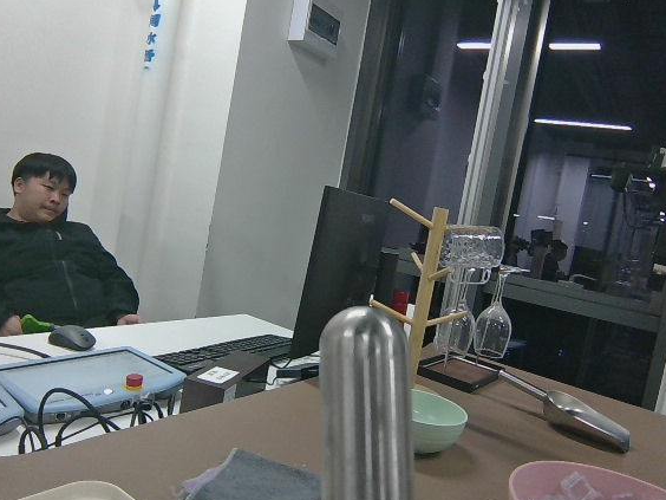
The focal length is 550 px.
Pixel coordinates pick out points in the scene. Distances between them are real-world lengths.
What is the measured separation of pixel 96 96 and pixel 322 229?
6.219 ft

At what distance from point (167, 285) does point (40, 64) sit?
1.044 meters

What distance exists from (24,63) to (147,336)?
144.1cm

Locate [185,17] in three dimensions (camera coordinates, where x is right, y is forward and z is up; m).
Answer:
(-0.648, 2.408, 1.026)

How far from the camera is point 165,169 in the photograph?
2467 millimetres

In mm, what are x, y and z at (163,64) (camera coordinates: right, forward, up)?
(-745, 2403, 816)

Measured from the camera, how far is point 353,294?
122.4 centimetres

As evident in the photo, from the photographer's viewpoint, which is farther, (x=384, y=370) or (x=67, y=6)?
(x=67, y=6)

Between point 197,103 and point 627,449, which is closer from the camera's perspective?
point 627,449

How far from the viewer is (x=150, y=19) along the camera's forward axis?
240.0cm

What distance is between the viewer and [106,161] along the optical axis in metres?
2.517

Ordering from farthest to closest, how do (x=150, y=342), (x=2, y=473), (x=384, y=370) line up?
(x=150, y=342) > (x=2, y=473) > (x=384, y=370)

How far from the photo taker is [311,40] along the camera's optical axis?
101.46 inches

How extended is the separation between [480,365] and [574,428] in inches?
12.94

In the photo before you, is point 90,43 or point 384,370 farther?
point 90,43

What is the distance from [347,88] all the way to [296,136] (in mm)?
502

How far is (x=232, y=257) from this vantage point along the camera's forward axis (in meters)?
2.497

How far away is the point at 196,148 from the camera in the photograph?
93.93 inches

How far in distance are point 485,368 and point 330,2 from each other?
2.051m

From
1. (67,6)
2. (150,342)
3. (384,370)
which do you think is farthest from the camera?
(67,6)

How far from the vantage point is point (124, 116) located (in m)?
2.482

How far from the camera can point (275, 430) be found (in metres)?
0.744

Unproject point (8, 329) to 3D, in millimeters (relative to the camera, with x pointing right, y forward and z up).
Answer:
(-1007, 1697, -246)
